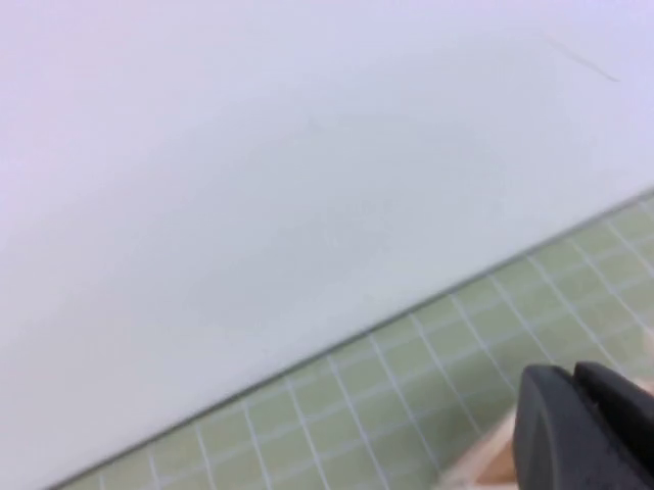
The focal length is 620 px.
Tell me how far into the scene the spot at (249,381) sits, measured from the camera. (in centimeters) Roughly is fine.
Close to 63 cm.

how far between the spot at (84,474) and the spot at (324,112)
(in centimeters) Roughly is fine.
About 41 cm.

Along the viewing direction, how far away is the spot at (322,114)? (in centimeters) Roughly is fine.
Close to 44 cm.

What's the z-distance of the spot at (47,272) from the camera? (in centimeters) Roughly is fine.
Approximately 44 cm.

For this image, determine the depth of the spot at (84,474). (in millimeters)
590 mm or so.

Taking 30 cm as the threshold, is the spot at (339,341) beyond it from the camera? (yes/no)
yes

